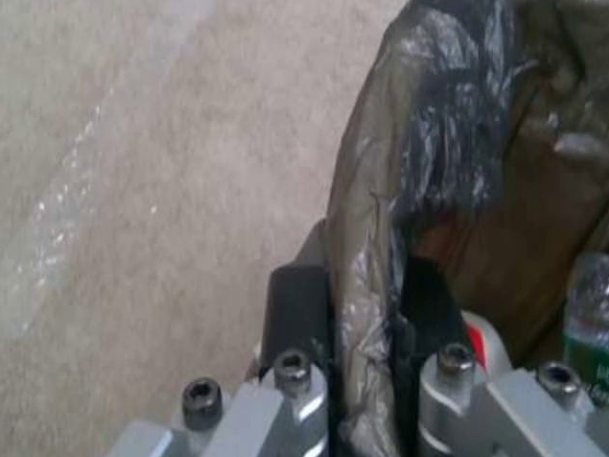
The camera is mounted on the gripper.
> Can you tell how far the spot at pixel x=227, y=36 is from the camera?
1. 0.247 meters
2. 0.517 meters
2
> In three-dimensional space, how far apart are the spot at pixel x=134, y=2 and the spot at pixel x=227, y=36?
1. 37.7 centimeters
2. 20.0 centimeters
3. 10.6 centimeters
3
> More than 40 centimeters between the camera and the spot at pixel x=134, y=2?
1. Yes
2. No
1
